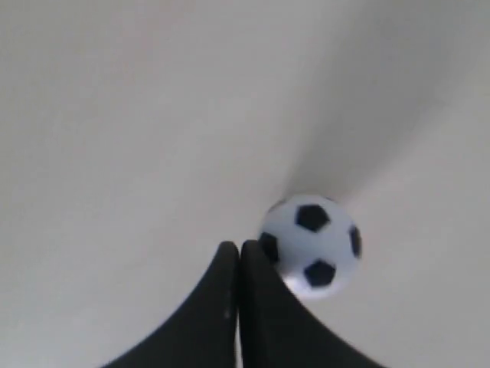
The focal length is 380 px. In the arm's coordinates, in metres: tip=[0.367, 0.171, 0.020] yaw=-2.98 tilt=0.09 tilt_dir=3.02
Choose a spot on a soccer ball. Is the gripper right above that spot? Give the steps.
Soccer ball: at (308, 237)
Where the gripper would land: (235, 223)
Error right in the image ≈ 0.021 m
Error up in the image ≈ 0.010 m (measured parallel to the ground, though from here the point appears below the landing spot)
Image right, in the arm's axes = (cos(yaw), sin(yaw)) = (cos(-2.98), sin(-2.98)) = (-0.987, -0.161)
Image up, in the arm's axes = (-sin(yaw), cos(yaw)) = (0.161, -0.987)
Move = error right × image right + error up × image up = 0.021 × (-0.987, -0.161) + 0.010 × (0.161, -0.987) = (-0.019, -0.013) m
New position = tip + move = (0.367, 0.171) + (-0.019, -0.013) = (0.348, 0.158) m
Length of the move = √((-0.019)² + (-0.013)²) = 0.023 m
Lined up (within 0.02 m)? 0.023 ≥ 0.02, so no
